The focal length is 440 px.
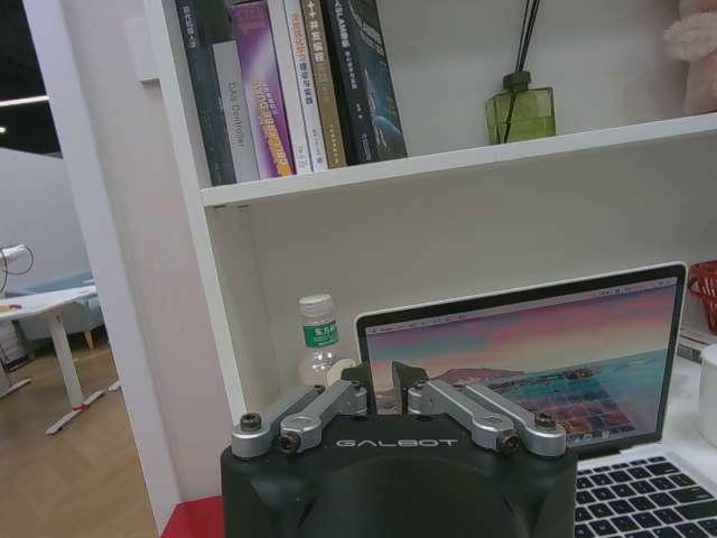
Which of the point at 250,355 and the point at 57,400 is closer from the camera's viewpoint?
the point at 250,355

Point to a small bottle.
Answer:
(320, 354)

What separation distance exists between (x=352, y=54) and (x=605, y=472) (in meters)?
0.516

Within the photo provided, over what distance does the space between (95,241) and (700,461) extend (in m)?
0.829

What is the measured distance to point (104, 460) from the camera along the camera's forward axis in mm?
2182

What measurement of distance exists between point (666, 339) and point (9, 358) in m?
5.288

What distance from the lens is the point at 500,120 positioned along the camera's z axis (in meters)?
0.666

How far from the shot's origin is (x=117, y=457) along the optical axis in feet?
7.183

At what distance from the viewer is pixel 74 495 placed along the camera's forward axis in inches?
75.34

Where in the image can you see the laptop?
(550, 381)

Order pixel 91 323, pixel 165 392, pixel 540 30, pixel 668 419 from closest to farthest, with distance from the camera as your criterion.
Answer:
pixel 668 419, pixel 540 30, pixel 165 392, pixel 91 323

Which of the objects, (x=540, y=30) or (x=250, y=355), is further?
(x=540, y=30)

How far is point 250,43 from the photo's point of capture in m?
0.503

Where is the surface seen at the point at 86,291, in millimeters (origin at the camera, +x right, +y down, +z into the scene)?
(-1988, 117, 3186)

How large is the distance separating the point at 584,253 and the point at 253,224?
0.553 meters

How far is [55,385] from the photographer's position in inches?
136.57

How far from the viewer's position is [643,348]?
418 mm

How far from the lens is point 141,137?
2.227ft

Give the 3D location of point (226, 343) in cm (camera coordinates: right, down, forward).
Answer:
(-14.7, 7.5, 48.6)
